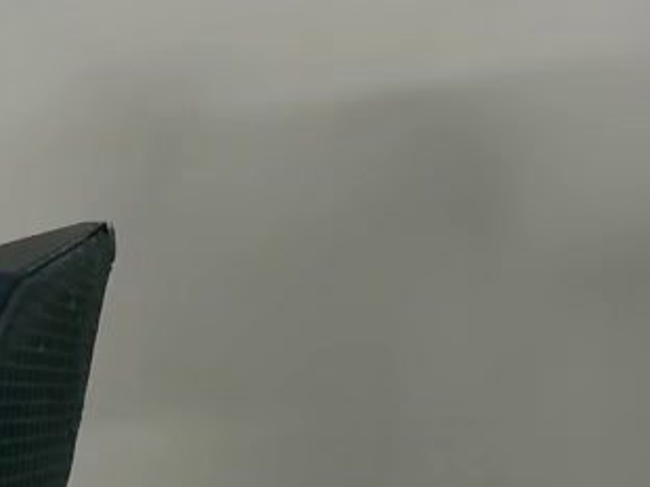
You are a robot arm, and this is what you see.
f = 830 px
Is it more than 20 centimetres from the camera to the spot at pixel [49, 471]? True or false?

False.

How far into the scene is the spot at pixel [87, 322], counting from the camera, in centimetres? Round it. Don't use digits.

Nine centimetres.

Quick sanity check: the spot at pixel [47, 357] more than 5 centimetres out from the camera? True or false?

True.

